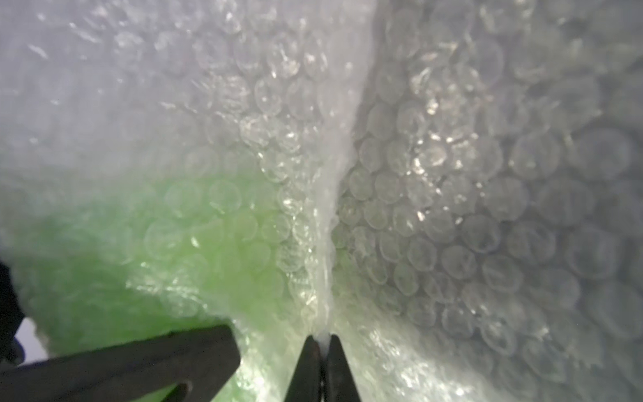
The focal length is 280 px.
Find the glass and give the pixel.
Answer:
(114,233)

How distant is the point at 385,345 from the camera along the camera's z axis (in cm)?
10.4

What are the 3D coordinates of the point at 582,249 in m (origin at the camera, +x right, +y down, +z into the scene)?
(0.059, 0.010, 0.063)

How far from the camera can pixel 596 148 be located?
0.184 feet

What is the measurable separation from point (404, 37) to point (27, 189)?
110mm

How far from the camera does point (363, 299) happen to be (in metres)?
0.104

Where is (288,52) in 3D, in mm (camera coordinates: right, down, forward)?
(-9, -37, 74)

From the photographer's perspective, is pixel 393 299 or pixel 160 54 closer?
pixel 160 54

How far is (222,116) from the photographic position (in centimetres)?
8.0

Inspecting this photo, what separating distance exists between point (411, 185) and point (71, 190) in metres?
0.098

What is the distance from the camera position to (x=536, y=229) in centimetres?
6.7

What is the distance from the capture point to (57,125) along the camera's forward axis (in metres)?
0.076

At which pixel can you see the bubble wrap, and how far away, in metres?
[478,170], 0.069 metres

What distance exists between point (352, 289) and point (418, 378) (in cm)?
3.6

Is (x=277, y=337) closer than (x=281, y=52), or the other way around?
(x=281, y=52)

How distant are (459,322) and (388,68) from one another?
0.238 feet

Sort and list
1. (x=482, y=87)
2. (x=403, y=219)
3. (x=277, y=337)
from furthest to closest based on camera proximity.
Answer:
(x=277, y=337), (x=403, y=219), (x=482, y=87)

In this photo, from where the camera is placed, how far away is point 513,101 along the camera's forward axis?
61 mm

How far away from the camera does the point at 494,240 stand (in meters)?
0.073
